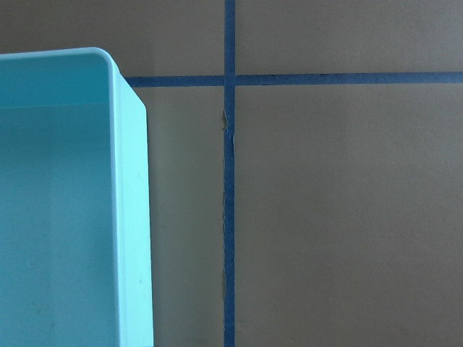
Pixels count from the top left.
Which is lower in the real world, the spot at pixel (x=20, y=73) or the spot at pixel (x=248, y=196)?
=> The spot at pixel (x=248, y=196).
